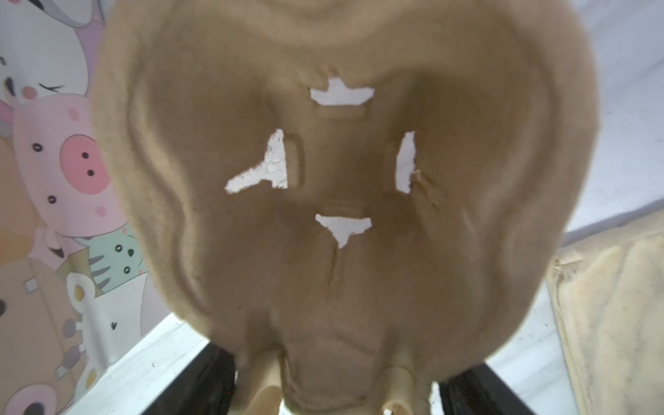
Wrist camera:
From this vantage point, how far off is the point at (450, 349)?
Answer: Estimated at 8.4 cm.
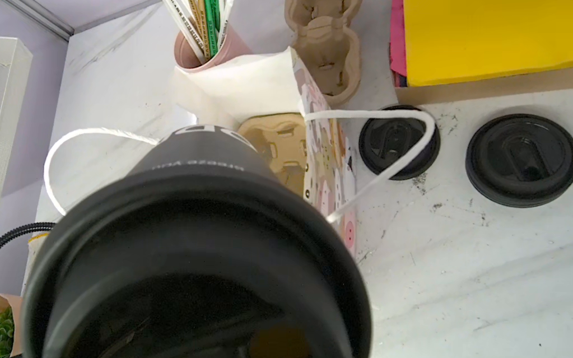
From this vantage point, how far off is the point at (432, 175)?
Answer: Estimated at 50.2 cm.
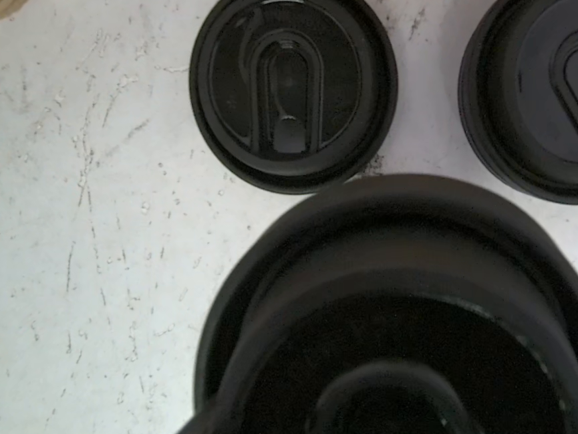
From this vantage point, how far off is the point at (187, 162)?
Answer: Estimated at 21.8 cm.
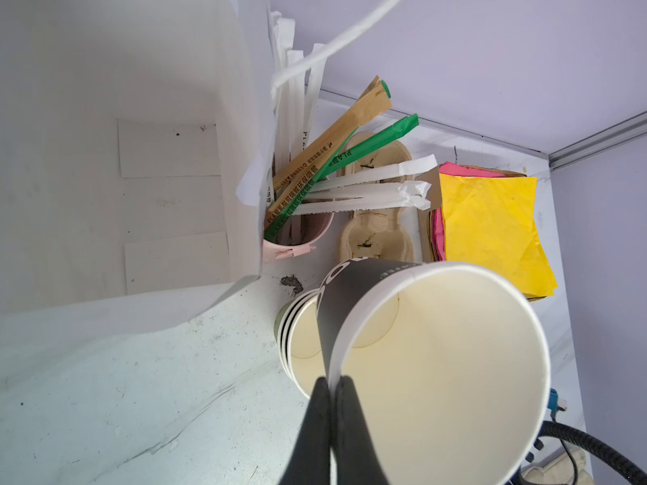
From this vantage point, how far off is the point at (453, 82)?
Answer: Estimated at 43.0 cm.
